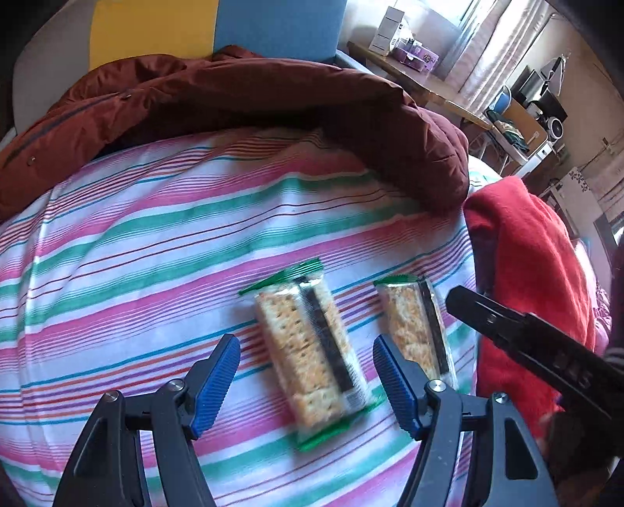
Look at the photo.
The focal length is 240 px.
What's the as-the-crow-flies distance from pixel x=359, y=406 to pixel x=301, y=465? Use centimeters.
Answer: Taking depth into account, pixel x=359, y=406 and pixel x=301, y=465 are 5.4 centimeters apart.
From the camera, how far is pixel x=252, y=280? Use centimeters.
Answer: Seen from the camera, pixel x=252, y=280 lies at a depth of 15.7 centimeters.
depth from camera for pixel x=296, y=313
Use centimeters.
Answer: The distance from the camera to pixel x=296, y=313 is 14.0 centimeters.
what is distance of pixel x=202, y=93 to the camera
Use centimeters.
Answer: The photo places pixel x=202, y=93 at a depth of 15.8 centimeters.
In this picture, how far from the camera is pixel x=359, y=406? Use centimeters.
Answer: Pixel x=359, y=406 sits 12.5 centimeters from the camera.
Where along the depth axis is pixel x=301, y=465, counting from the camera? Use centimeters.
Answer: Pixel x=301, y=465 is at a depth of 11.5 centimeters.
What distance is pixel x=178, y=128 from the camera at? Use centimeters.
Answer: From the viewpoint of this photo, pixel x=178, y=128 is 18.9 centimeters away.
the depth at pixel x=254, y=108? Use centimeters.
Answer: Relative to the camera, pixel x=254, y=108 sits at a depth of 19.1 centimeters.
